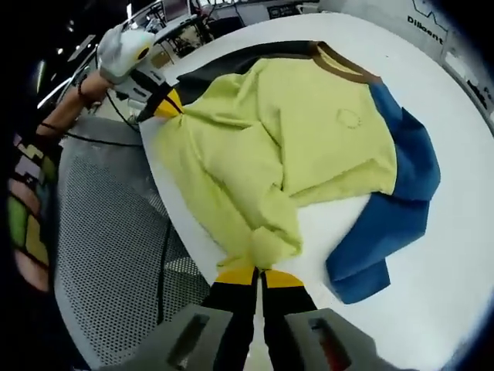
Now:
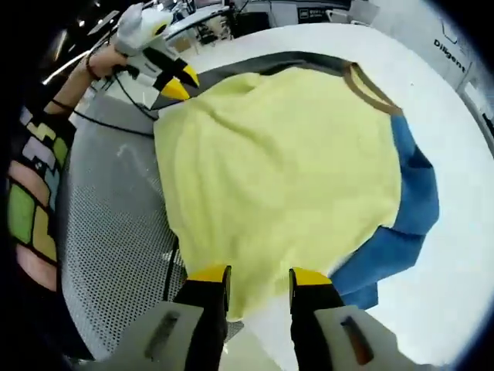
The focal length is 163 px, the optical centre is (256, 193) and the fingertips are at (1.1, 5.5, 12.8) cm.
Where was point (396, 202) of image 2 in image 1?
[393, 166]
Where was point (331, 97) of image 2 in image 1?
[307, 79]
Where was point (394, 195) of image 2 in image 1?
[389, 159]
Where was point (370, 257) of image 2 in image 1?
[372, 229]
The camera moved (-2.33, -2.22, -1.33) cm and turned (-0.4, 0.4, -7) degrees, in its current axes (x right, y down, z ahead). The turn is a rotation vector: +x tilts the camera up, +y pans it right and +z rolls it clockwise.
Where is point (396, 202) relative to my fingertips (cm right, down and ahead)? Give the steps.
In image 1: (393, 166)
Lens distortion: too large to triangulate
Estimated depth ≈ 15.1 cm
Right of the camera ≈ 17.8 cm
Down from the camera ≈ 1.1 cm
Offset = (right, down, depth) - fingertips = (17.8, 1.1, 15.1) - (1.1, 5.5, 12.8) = (16.7, -4.4, 2.3) cm
Between the fingers? no
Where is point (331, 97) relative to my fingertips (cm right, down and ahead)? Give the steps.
In image 1: (307, 79)
Lens distortion: too large to triangulate
Estimated depth ≈ 21.2 cm
Right of the camera ≈ 12.2 cm
Down from the camera ≈ -15.5 cm
Offset = (right, down, depth) - fingertips = (12.2, -15.5, 21.2) - (1.1, 5.5, 12.8) = (11.1, -21.0, 8.4) cm
Between the fingers? no
